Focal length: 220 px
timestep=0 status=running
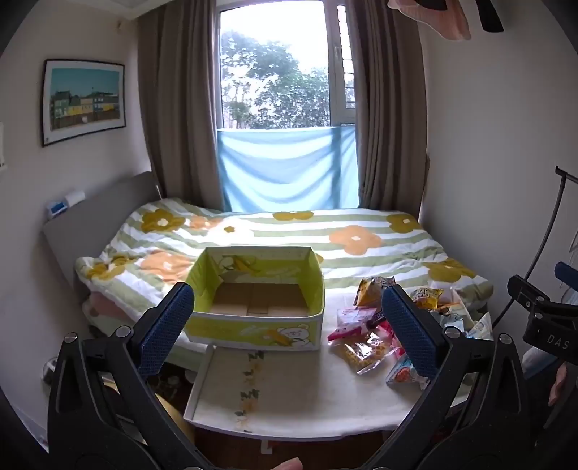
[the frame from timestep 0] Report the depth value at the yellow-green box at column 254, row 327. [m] 0.39 m
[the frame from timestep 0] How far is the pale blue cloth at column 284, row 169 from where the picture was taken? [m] 1.64 m
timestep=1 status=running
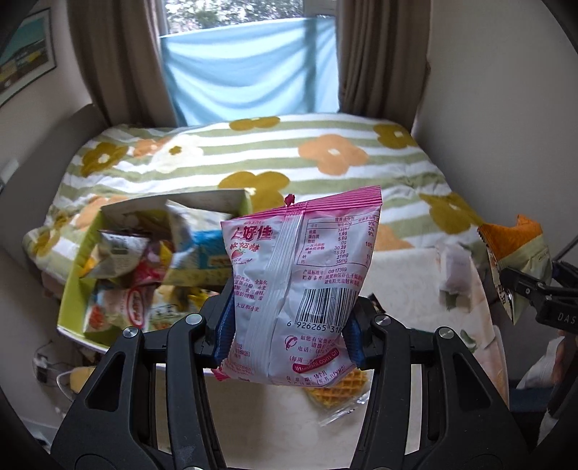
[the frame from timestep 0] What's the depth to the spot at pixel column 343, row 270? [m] 1.01 m
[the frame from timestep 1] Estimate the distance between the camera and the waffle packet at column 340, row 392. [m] 0.23 m
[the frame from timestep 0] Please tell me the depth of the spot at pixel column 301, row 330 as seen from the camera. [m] 0.39 m
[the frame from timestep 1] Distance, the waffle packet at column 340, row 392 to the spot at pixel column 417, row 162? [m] 1.01 m
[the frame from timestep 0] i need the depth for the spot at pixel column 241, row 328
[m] 0.40 m
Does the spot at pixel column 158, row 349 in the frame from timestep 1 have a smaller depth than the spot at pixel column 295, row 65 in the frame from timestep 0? Yes
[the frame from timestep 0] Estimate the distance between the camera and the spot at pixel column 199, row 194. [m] 1.62 m
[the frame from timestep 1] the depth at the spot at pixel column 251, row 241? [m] 0.10 m
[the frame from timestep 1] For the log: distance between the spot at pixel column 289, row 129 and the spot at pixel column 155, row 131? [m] 0.88 m
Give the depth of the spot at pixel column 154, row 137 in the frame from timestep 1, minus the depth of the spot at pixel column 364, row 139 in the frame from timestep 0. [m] -0.29 m
